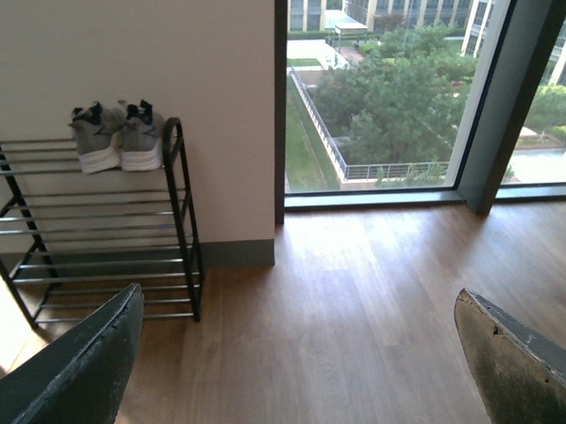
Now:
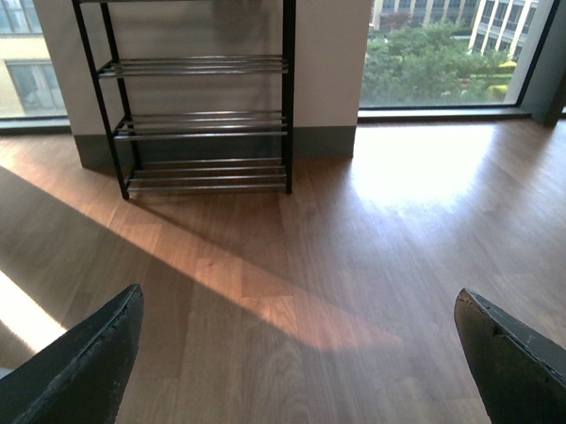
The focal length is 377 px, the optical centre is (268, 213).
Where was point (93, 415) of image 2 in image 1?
on the gripper
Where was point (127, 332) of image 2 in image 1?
on the gripper
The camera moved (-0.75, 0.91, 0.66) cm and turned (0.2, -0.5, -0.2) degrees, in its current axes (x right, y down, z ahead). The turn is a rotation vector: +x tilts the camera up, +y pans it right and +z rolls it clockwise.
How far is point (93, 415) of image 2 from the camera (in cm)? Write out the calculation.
In image 1: it moves with the camera, so can't triangulate
Depth by eye: about 7.6 cm
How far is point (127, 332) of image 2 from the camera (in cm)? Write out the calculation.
In image 1: it moves with the camera, so can't triangulate
Depth by eye: about 8.7 cm
